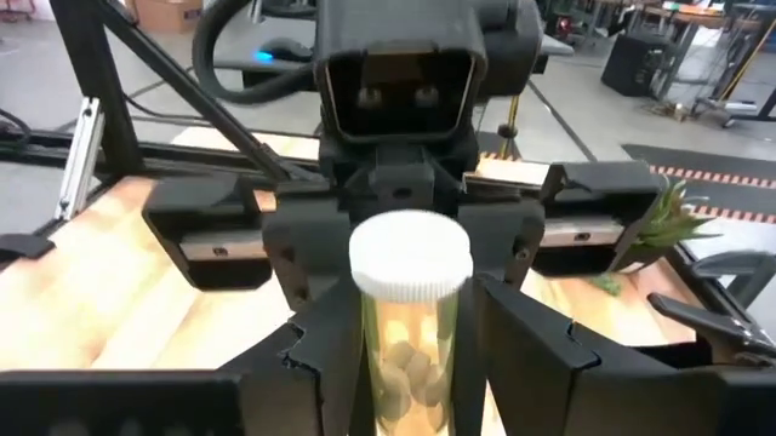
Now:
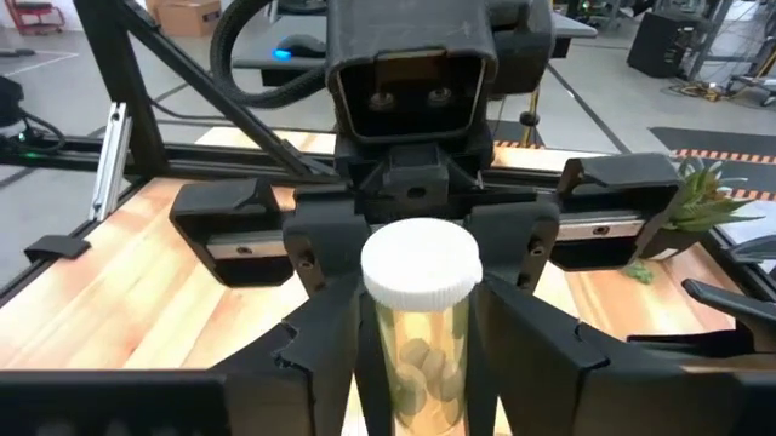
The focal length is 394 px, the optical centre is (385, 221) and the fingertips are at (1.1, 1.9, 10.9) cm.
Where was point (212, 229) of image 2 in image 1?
[187, 227]
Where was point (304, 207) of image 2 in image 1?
[286, 205]
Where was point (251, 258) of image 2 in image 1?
[227, 260]
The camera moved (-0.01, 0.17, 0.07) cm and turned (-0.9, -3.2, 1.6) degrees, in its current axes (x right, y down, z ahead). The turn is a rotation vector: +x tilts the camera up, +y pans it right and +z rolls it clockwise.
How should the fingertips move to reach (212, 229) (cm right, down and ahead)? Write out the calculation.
Match in image 1: (187, 227)
Lens distortion: small
Corrected for the turn = (187, 227) rotated by (0.9, 3.2, -1.6) degrees = (214, 226)
Shift in y = 226 - 229 = -3 px, too small to triangulate
Depth by eye ≈ 15.1 cm
Right of the camera = (x - centre x) × depth / focal length = (212 - 385) × 15.1 / 394 = -6.6 cm
Down from the camera = (y - centre y) × depth / focal length = (229 - 221) × 15.1 / 394 = 0.3 cm
From the fingertips = (right, down, depth) - fingertips = (-6.6, 0.3, 15.1) - (1.1, 1.9, 10.9) = (-7.7, -1.6, 4.2) cm
Is that point where the fingertips would close? no
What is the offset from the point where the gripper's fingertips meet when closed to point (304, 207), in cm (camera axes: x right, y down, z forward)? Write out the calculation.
Match in image 1: (286, 205)
Lens distortion: small
Corrected for the turn = (286, 205) rotated by (0.9, 3.2, -1.6) degrees = (309, 201)
Shift in y = 201 - 207 = -6 px, too small to triangulate
Depth by eye ≈ 13.7 cm
Right of the camera = (x - centre x) × depth / focal length = (304 - 385) × 13.7 / 394 = -2.8 cm
Down from the camera = (y - centre y) × depth / focal length = (207 - 221) × 13.7 / 394 = -0.5 cm
From the fingertips = (right, down, depth) - fingertips = (-2.8, -0.5, 13.7) - (1.1, 1.9, 10.9) = (-3.9, -2.4, 2.8) cm
Is that point where the fingertips would close? no
